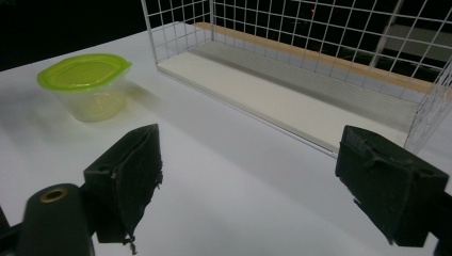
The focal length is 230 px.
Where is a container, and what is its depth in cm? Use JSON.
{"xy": [93, 95], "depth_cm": 29.3}
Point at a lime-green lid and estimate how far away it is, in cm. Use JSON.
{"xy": [83, 72], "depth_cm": 32.0}
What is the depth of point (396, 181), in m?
0.066
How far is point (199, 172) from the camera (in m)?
0.253
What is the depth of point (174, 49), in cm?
50.9
